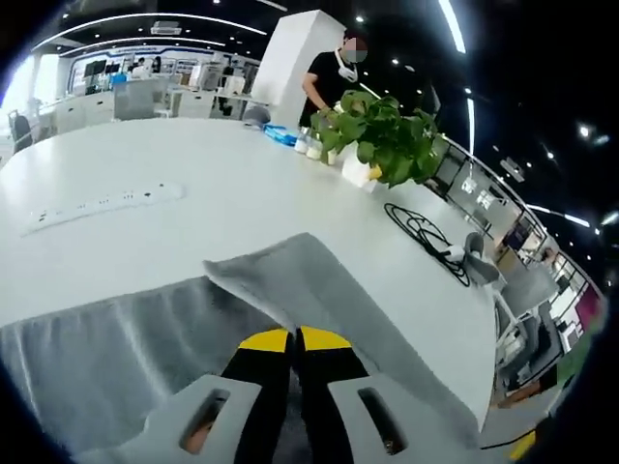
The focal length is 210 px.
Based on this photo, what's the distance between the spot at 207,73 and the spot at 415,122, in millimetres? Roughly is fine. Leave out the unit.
3326

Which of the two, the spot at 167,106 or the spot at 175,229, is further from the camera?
spot at 167,106

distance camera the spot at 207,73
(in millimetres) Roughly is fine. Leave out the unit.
2168

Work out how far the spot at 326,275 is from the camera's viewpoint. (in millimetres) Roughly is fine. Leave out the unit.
231

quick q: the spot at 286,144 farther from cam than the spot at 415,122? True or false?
True.

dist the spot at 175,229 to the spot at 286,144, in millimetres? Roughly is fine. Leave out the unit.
577

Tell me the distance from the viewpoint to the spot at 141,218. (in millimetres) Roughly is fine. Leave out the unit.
203

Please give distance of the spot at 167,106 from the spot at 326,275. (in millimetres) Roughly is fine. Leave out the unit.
2502

